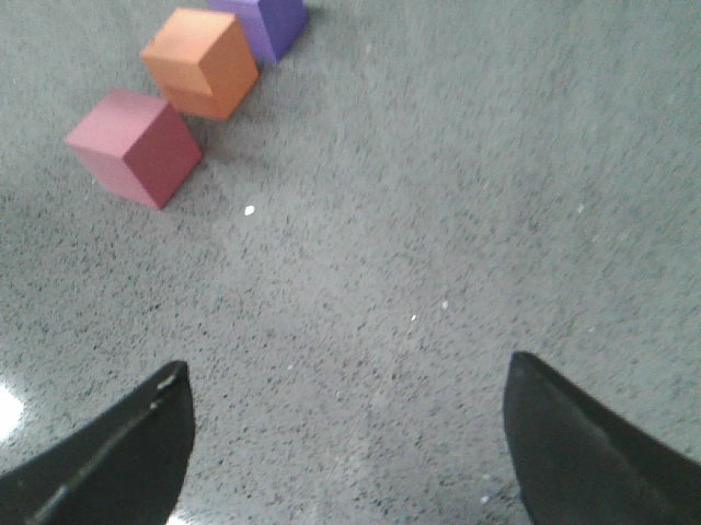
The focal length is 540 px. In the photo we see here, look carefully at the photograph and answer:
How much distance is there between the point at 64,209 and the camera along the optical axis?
0.444 m

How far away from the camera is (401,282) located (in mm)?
350

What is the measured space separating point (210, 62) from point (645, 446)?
0.424 metres

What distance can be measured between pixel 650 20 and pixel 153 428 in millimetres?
500

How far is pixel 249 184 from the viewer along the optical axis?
423mm

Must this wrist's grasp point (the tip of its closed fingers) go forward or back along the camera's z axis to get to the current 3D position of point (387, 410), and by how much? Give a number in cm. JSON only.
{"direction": "forward", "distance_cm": 19.0}

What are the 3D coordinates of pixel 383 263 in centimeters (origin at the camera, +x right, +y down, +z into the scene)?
(2.5, 0.9, 36.1)

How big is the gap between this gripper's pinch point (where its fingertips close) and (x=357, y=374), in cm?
20.9

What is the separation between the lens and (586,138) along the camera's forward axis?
0.389 meters

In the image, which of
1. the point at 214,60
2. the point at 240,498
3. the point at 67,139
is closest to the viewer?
the point at 240,498

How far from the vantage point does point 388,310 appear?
34.1 centimetres

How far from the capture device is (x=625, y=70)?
419 mm

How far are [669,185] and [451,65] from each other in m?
0.196

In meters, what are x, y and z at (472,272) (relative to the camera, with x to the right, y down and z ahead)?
(0.080, 0.015, 0.345)

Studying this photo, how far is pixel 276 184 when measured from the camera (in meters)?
0.418

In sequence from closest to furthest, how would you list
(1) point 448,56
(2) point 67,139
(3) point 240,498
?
(3) point 240,498 < (2) point 67,139 < (1) point 448,56

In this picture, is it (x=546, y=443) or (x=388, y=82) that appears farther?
(x=388, y=82)

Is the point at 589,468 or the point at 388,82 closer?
the point at 589,468

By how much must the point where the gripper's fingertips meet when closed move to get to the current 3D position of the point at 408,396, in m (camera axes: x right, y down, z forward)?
(0.032, 0.052, 0.192)

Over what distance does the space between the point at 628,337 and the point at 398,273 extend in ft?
0.452

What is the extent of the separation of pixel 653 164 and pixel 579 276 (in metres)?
0.104

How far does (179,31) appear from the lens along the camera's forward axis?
1.465ft

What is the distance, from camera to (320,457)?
0.980ft

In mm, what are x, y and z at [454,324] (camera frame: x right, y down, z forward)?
(65, 45, 328)

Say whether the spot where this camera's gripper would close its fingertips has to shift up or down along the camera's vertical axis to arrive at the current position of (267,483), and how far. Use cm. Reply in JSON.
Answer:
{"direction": "down", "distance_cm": 9.6}

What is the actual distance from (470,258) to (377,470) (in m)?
0.143

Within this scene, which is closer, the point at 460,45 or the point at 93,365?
the point at 93,365
